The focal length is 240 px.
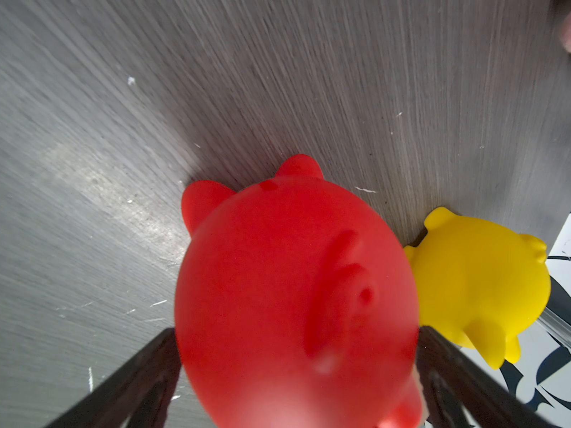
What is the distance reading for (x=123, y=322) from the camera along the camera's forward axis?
6.77 inches

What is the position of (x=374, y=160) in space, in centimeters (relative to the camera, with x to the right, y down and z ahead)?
(6.6, -3.7, 17.3)

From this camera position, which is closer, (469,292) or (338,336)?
(338,336)

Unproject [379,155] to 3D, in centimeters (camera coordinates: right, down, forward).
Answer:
(6.9, -4.0, 17.2)

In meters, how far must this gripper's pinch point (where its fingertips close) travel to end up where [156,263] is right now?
0.105

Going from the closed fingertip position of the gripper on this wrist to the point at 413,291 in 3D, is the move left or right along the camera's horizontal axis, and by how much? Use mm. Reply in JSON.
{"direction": "right", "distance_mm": 45}

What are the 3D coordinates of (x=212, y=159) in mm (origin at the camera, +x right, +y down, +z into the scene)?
(-40, -28, 132)

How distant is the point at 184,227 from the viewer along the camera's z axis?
5.84 inches

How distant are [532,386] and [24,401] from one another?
91.5 cm

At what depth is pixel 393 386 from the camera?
3.20 inches

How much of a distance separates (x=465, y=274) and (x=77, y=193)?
0.869 feet

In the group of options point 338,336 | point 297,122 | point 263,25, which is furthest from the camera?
point 297,122

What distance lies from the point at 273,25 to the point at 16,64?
0.099m

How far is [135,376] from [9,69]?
11.1 cm

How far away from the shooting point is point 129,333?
179 mm

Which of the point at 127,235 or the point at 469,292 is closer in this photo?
the point at 127,235

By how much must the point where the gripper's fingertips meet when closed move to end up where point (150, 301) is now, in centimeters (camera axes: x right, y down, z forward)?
(-9.6, 0.9, 7.3)

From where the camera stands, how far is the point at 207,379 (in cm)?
7.5

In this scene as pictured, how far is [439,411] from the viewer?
0.266ft

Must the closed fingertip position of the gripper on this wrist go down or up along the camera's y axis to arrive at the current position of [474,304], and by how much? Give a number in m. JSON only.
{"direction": "down", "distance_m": 0.020}

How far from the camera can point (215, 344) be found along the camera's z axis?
7.3 cm

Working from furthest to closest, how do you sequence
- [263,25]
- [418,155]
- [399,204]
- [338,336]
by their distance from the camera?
1. [399,204]
2. [418,155]
3. [263,25]
4. [338,336]

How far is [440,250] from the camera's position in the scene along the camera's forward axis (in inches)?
8.41

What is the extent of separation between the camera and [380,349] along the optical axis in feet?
0.254

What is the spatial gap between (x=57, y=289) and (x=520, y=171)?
41.4 centimetres

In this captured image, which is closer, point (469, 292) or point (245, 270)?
point (245, 270)

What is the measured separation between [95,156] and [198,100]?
5.3cm
